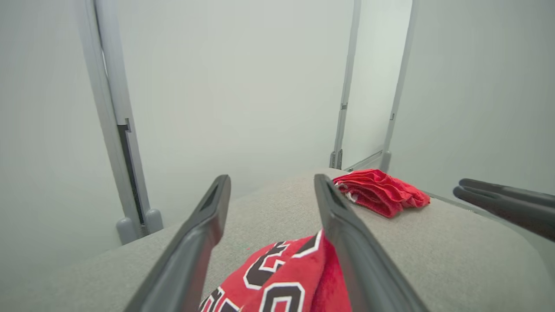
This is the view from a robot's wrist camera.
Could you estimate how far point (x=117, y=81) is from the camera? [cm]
47.9 cm
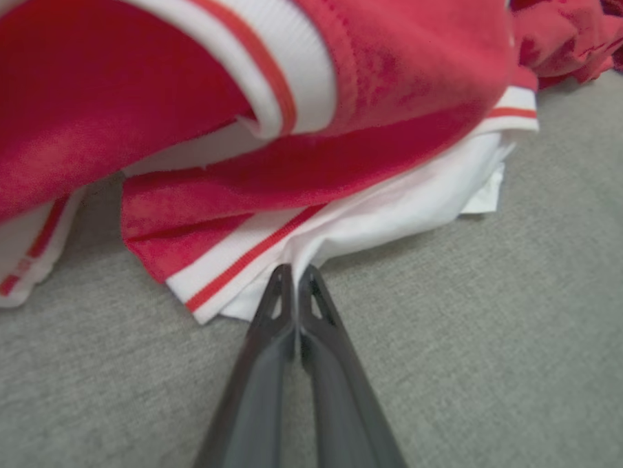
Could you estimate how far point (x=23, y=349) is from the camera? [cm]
8.3 cm
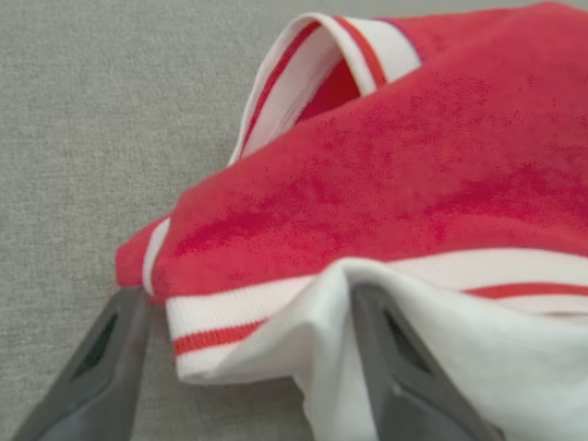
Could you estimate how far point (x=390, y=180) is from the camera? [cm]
12.8 cm
